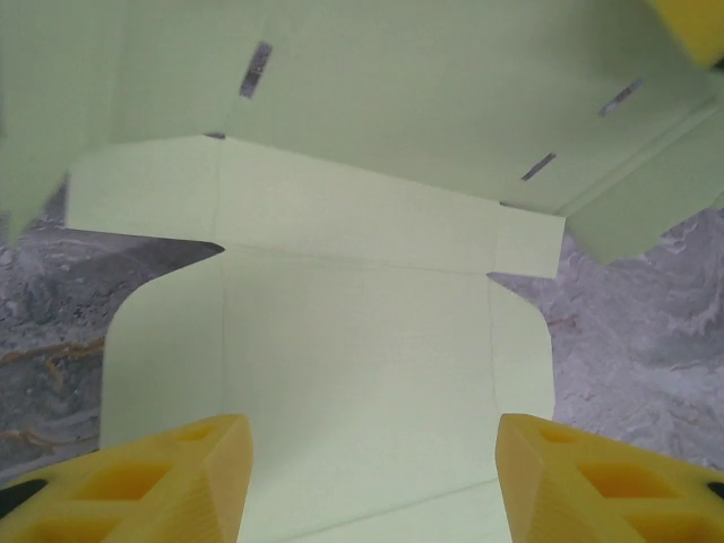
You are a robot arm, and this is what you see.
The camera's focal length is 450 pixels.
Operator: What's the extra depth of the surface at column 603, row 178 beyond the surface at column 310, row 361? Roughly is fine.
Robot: The difference in camera distance, the surface at column 603, row 178 minus the surface at column 310, row 361, is 53mm.
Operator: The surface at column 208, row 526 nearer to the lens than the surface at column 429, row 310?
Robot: Yes
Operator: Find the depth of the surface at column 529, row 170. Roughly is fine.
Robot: Relative to the camera, the surface at column 529, row 170 sits at a depth of 212mm.
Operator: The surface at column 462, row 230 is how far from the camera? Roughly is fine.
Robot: The surface at column 462, row 230 sits 224mm from the camera.
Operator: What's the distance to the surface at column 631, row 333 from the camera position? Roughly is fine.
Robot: The distance from the camera to the surface at column 631, row 333 comes out to 333mm.
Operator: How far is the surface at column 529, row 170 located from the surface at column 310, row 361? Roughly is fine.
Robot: The direct distance between the surface at column 529, row 170 and the surface at column 310, row 361 works out to 136mm.
